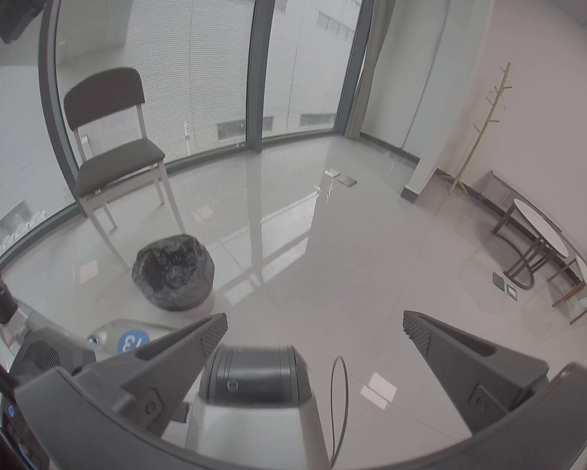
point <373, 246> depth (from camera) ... 101.1 cm
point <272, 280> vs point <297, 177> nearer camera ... Point <272, 280>
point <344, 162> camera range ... 176.1 cm
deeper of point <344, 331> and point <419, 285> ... Point <419, 285>
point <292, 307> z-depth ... 73.6 cm
